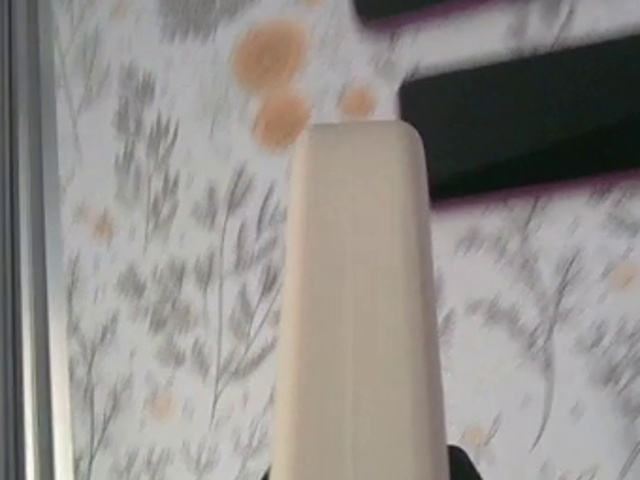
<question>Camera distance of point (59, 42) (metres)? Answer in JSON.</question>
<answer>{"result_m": 0.458}</answer>
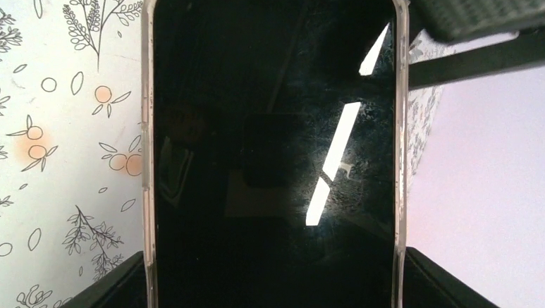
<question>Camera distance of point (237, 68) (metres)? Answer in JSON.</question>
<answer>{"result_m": 0.087}</answer>
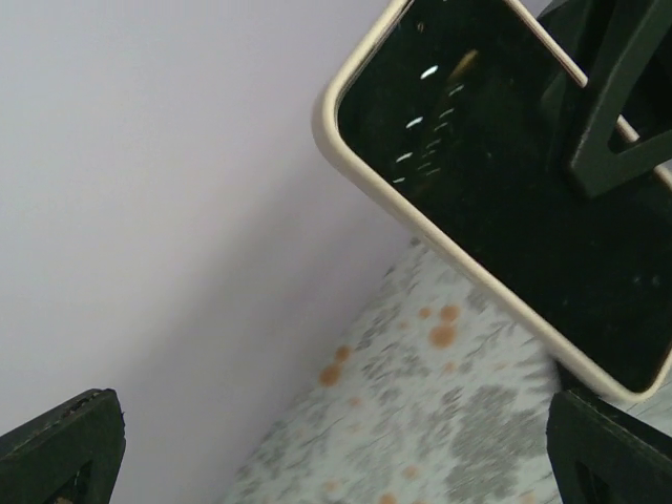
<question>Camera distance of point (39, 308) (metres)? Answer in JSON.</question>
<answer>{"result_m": 0.435}</answer>
